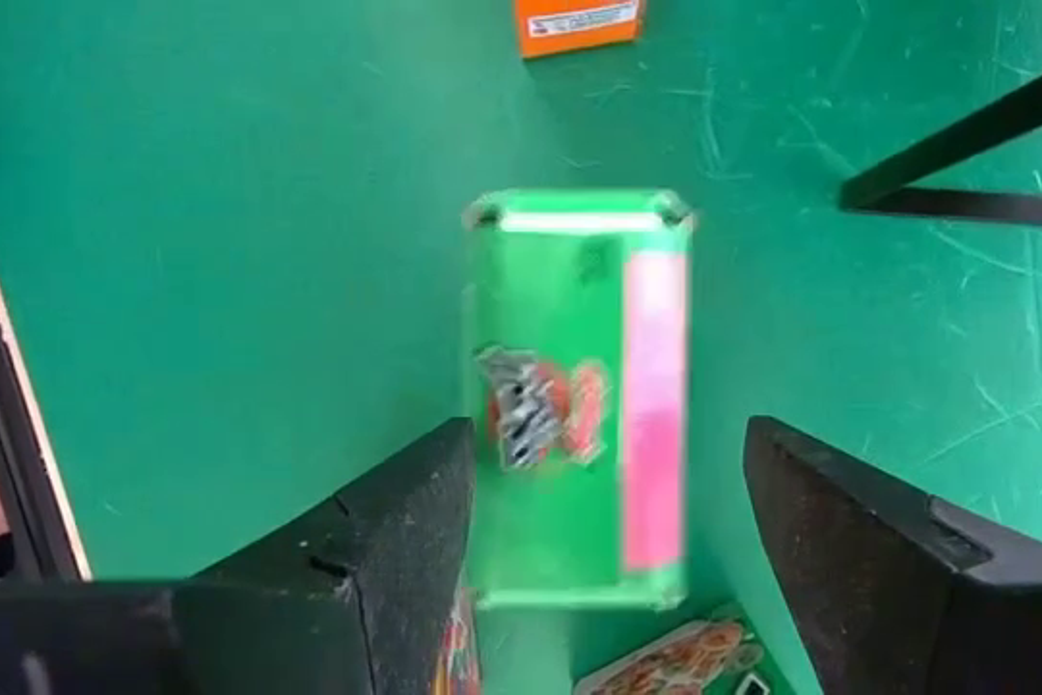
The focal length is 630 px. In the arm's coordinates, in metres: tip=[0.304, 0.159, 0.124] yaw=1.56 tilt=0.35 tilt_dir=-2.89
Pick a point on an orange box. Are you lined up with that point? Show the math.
Orange box: at (558, 35)
Where the gripper would land: (624, 388)
Offset right in the image ~ -0.023 m
Offset up in the image ~ 0.121 m
Image right, in the arm's axes = (cos(yaw), sin(yaw)) = (cos(1.56), sin(1.56)) = (0.011, 1.000)
Image up, in the arm's axes = (-sin(yaw), cos(yaw)) = (-1.000, 0.011)
Move = offset right * image right + offset up * image up = -0.023 * (0.011, 1.000) + 0.121 * (-1.000, 0.011) = (-0.121, -0.022) m
Goal = tip + move = (0.304, 0.159) + (-0.121, -0.022) = (0.183, 0.137) m
Distance to move = sqrt((-0.121)**2 + (-0.022)**2) = 0.123 m
Lined up (within 0.02 m)? 0.123 >= 0.02, so no
